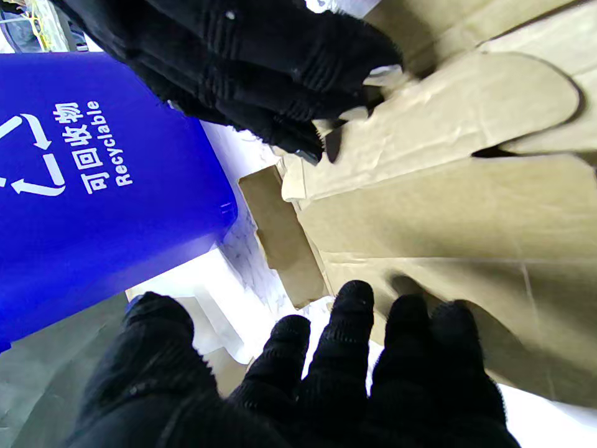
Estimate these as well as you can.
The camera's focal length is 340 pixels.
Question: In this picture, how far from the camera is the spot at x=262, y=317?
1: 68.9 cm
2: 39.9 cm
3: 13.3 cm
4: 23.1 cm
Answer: 2

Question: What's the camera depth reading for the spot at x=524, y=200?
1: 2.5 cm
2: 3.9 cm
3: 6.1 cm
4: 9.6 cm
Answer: 4

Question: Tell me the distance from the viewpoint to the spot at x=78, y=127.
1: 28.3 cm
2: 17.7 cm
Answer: 1

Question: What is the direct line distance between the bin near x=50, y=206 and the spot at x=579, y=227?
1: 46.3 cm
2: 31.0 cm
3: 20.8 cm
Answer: 2

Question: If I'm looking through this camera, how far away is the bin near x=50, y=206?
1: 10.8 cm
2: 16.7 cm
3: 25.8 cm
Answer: 3

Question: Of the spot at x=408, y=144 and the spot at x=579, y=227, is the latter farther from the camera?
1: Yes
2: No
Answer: 2

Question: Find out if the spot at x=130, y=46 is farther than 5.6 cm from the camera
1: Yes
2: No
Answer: 1

